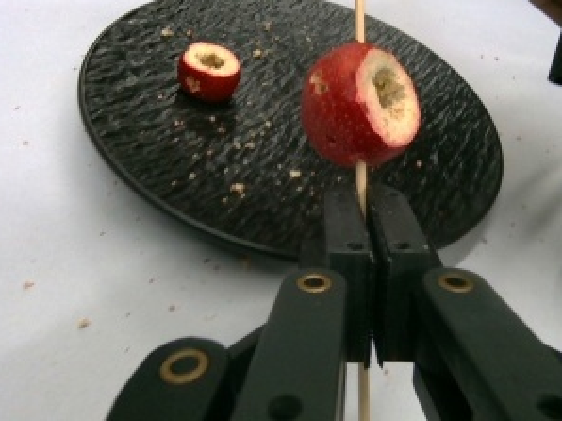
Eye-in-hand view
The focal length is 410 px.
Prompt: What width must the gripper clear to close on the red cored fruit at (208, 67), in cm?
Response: ~2.7 cm

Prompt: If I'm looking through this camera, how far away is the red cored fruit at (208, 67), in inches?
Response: ~7.5 in

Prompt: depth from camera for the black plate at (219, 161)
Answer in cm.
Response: ~17.5 cm

